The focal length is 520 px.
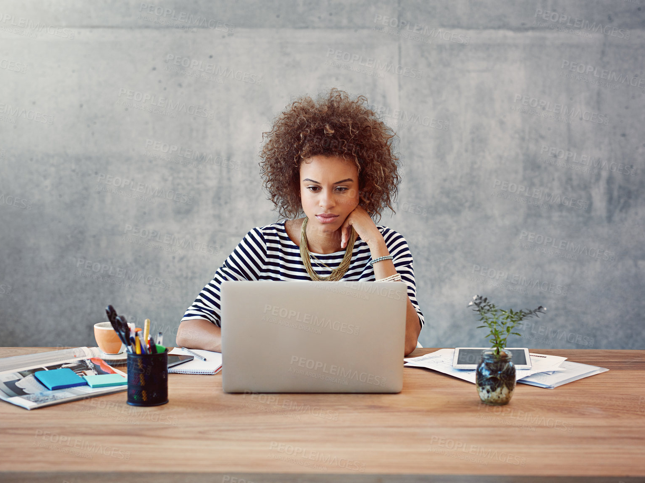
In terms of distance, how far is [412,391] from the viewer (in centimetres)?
106

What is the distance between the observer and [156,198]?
3.23 m

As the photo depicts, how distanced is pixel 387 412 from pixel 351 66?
8.65 feet

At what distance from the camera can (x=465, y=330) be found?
320cm

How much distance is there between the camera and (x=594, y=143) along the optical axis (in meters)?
3.14

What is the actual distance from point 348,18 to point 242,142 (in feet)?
3.26

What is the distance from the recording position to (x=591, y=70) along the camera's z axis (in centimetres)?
312

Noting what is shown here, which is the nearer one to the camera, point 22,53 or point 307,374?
point 307,374

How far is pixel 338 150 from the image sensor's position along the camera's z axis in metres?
1.71

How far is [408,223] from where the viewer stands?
3.20 metres

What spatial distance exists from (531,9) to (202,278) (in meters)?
2.58

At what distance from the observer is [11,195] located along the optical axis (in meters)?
3.23

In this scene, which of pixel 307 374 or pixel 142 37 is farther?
pixel 142 37

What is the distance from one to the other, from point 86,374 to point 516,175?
8.97 feet

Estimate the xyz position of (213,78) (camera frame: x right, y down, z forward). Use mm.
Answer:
(-667, -999, 3191)

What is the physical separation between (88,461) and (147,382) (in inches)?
9.3

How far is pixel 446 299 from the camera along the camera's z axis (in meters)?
3.20

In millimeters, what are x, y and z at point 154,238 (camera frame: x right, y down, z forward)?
(-1036, -17, 3234)

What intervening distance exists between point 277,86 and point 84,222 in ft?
4.75

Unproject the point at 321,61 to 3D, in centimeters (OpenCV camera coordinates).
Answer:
(-1, -110, 318)
